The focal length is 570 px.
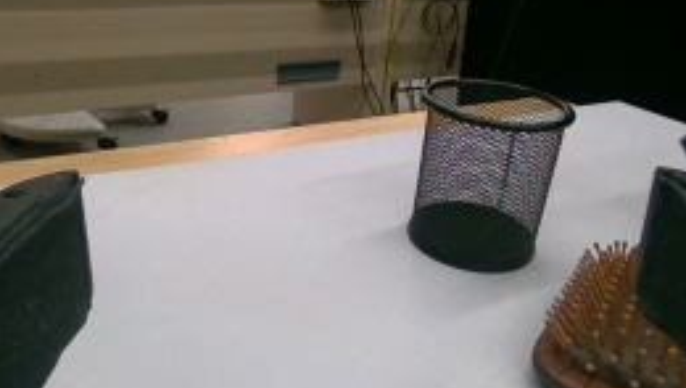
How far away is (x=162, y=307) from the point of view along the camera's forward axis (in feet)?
0.99

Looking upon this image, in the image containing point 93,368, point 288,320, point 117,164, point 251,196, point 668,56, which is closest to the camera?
point 93,368

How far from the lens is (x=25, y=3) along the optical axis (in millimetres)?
1227

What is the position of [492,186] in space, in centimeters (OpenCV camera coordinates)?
(8.5, -0.5, 33.7)

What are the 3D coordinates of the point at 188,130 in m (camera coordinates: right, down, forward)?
(-0.605, -0.247, 2.184)

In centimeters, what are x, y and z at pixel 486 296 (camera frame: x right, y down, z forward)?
(8.1, 5.8, 34.0)

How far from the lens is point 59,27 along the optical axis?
128.9 centimetres

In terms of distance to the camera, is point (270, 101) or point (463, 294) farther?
point (270, 101)

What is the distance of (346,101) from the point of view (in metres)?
1.97

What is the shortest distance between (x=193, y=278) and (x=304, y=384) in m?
0.10

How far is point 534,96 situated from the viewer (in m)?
0.37

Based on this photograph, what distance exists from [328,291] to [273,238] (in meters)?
0.06

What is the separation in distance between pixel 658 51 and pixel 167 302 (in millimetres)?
1541

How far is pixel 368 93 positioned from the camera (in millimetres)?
1835

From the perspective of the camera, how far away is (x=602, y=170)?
1.741 ft

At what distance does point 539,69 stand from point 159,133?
1351 millimetres

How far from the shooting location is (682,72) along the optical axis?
4.760 ft

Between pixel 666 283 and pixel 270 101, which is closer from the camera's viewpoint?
pixel 666 283

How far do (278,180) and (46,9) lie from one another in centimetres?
110.8

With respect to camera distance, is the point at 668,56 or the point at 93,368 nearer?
the point at 93,368

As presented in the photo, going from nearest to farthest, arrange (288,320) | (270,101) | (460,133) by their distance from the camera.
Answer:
(288,320), (460,133), (270,101)

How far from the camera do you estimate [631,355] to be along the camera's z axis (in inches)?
10.22

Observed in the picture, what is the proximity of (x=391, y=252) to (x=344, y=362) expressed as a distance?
10.7 cm
